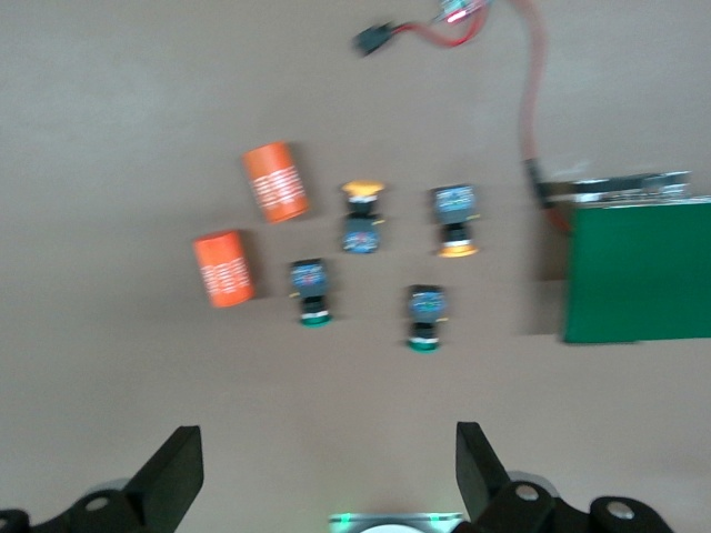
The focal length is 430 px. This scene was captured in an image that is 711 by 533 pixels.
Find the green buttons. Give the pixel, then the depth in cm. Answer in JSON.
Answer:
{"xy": [312, 293], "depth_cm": 50.3}

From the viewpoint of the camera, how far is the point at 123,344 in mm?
557

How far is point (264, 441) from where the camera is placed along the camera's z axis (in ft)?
1.963

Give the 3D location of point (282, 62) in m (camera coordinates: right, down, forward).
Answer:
(-0.081, -0.221, 0.452)

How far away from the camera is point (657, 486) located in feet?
1.999

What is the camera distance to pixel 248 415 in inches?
23.07

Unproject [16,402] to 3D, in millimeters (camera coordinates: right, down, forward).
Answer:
(-471, 180, 586)

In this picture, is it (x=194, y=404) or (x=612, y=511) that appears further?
(x=194, y=404)

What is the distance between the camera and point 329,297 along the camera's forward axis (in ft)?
1.752

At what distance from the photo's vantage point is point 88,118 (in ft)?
1.550

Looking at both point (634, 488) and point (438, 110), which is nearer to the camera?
point (438, 110)

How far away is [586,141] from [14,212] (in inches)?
26.07

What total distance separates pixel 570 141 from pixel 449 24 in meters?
0.180

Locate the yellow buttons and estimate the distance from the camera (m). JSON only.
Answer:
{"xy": [361, 217], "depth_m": 0.478}

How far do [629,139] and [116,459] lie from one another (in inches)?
30.71

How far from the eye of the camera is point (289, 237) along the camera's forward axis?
0.513m

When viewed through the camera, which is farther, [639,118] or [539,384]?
[539,384]

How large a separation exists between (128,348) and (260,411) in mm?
192

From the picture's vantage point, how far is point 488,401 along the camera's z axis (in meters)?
0.573
